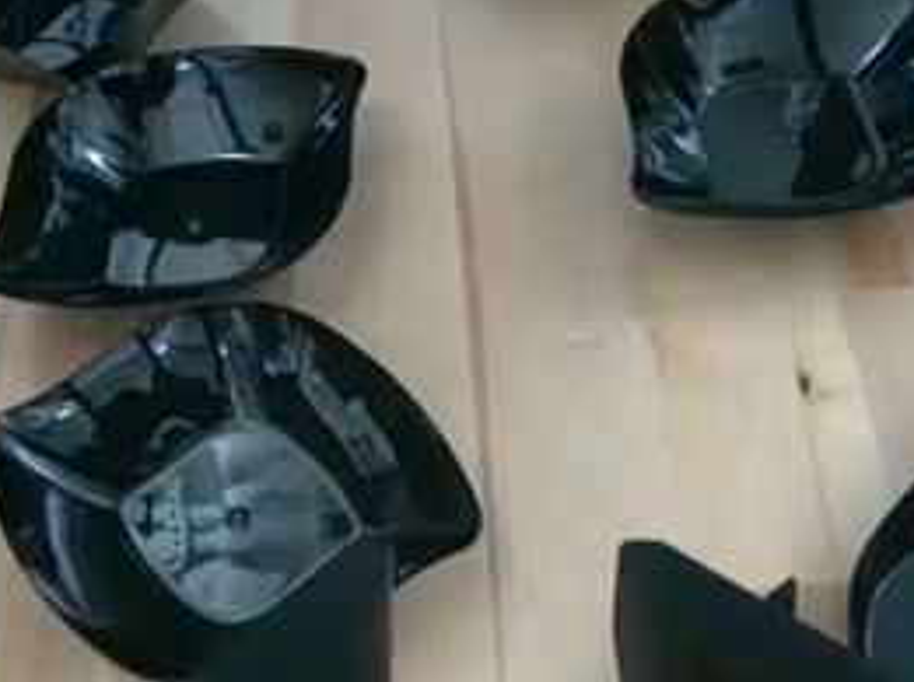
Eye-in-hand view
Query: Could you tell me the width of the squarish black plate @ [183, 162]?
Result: roughly 8.6 cm
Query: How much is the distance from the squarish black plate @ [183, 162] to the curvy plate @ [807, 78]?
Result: roughly 16.2 cm
